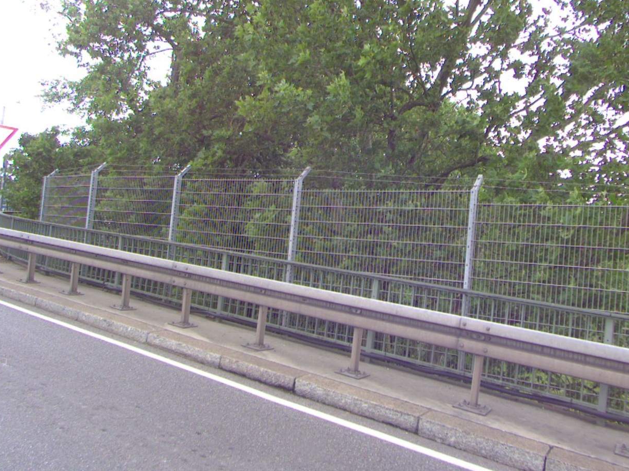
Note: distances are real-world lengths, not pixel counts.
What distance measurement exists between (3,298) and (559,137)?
8436 millimetres

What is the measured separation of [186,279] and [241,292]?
983 millimetres

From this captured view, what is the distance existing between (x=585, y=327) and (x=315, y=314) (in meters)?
3.01

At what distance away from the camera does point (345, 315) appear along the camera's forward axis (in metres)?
5.35

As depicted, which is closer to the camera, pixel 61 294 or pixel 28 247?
pixel 61 294

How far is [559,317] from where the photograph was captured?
18.1 ft

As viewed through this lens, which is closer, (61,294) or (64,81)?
(61,294)

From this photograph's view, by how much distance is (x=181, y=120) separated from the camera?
1314 cm

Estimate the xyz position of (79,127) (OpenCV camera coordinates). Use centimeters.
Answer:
(-845, -375, 1926)

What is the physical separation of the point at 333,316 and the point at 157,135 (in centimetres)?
903

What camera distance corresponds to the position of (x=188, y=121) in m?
14.2

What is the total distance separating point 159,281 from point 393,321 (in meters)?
3.52

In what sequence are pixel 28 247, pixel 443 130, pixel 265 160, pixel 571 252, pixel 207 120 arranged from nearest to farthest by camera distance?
pixel 571 252, pixel 443 130, pixel 28 247, pixel 207 120, pixel 265 160

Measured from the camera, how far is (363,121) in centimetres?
742

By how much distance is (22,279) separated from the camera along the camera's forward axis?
963cm

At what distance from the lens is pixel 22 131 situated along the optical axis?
57.7 feet

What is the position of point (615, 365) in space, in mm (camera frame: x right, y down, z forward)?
(2427, 1013, 3937)

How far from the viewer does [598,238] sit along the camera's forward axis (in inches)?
227

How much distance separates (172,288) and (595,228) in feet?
19.7

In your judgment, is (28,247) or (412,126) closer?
(412,126)

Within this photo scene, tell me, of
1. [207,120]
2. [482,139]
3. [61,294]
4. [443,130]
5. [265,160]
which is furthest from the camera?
[265,160]

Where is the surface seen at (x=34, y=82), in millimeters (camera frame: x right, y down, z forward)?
(-10445, -5531, 20102)

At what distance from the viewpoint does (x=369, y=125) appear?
7637 mm
